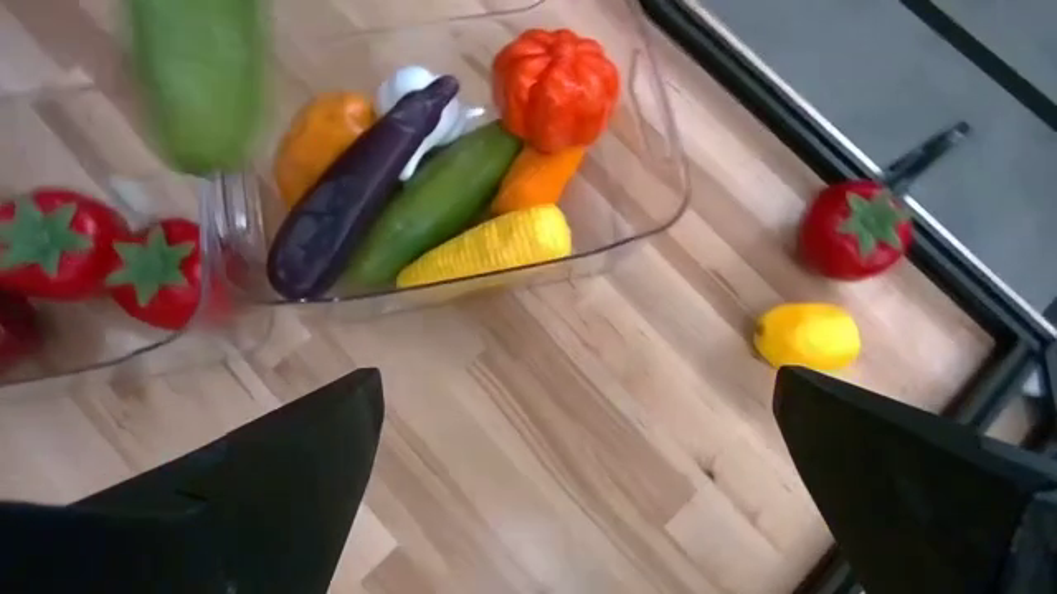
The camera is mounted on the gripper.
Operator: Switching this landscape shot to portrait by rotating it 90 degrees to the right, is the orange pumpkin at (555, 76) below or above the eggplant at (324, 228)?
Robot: Below.
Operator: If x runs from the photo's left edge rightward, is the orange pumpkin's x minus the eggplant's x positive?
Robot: Yes.
